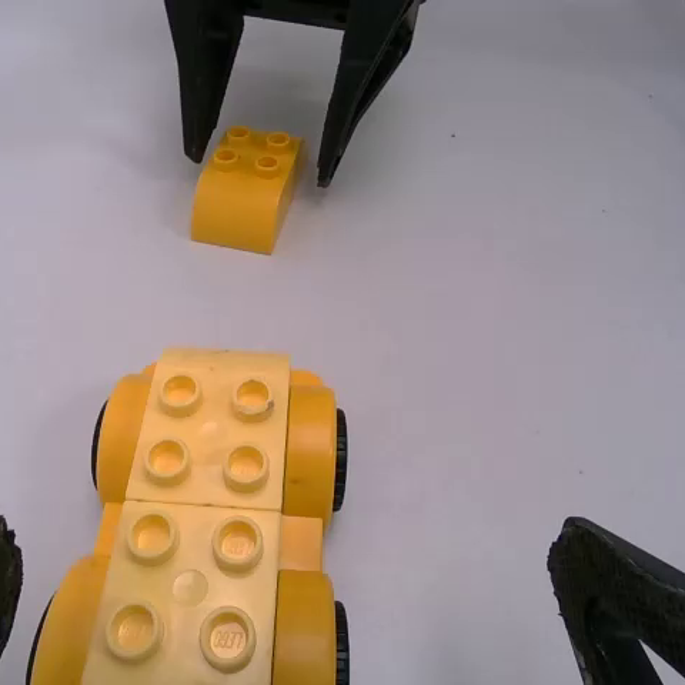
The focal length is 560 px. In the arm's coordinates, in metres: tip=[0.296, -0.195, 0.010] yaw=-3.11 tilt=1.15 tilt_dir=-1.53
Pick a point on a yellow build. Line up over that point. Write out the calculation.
Yellow build: at (219, 455)
Spot straight below the gripper: (283, 572)
Offset right in the image ~ -0.013 m
Offset up in the image ~ 0.024 m
Image right, in the arm's axes = (cos(yaw), sin(yaw)) = (cos(-3.11), sin(-3.11)) = (-1.000, -0.032)
Image up, in the arm's axes = (-sin(yaw), cos(yaw)) = (0.032, -1.000)
Move = offset right * image right + offset up * image up = -0.013 * (-1.000, -0.032) + 0.024 * (0.032, -1.000) = (0.014, -0.024) m
Goal = tip + move = (0.296, -0.195) + (0.014, -0.024) = (0.310, -0.219) m
Distance to move = sqrt(0.014**2 + (-0.024)**2) = 0.028 m
Lined up before moving (within 0.02 m)? 0.028 >= 0.02, so no
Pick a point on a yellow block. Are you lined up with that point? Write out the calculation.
Yellow block: at (247, 181)
Spot straight below the gripper: (283, 572)
Offset right in the image ~ -0.012 m
Offset up in the image ~ 0.140 m
Image right, in the arm's axes = (cos(yaw), sin(yaw)) = (cos(-3.11), sin(-3.11)) = (-1.000, -0.032)
Image up, in the arm's axes = (-sin(yaw), cos(yaw)) = (0.032, -1.000)
Move = offset right * image right + offset up * image up = -0.012 * (-1.000, -0.032) + 0.140 * (0.032, -1.000) = (0.016, -0.140) m
Goal = tip + move = (0.296, -0.195) + (0.016, -0.140) = (0.312, -0.335) m
Distance to move = sqrt(0.016**2 + (-0.140)**2) = 0.141 m
Lined up (within 0.02 m)? 0.141 >= 0.02, so no
